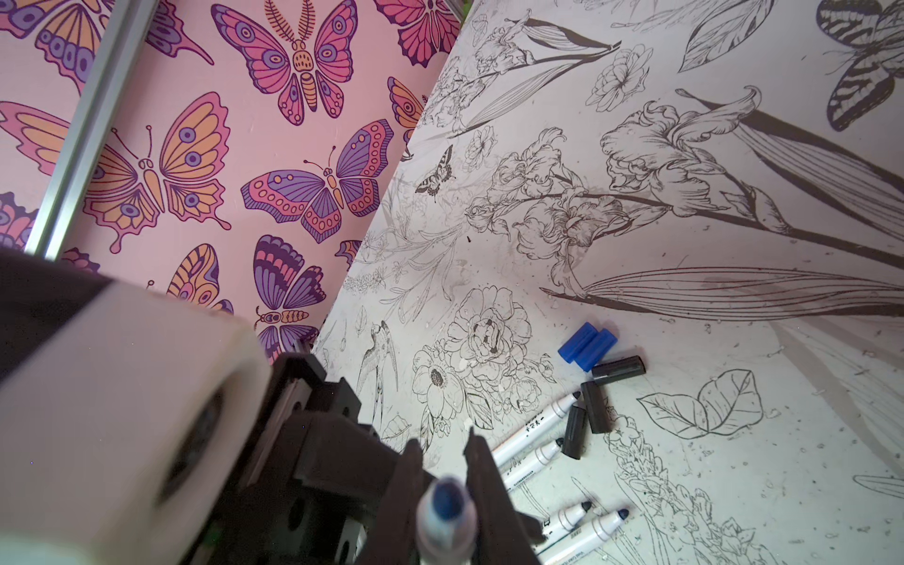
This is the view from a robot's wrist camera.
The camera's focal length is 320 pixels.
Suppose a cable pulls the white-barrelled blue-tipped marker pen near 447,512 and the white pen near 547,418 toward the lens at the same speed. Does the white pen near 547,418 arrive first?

No.

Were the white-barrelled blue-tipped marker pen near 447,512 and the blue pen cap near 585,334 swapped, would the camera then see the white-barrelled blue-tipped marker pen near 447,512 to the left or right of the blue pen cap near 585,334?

Right.

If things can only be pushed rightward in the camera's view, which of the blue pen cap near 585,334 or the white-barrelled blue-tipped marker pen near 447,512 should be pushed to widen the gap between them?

The blue pen cap.

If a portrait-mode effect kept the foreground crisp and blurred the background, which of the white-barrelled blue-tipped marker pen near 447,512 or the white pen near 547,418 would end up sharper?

The white-barrelled blue-tipped marker pen.

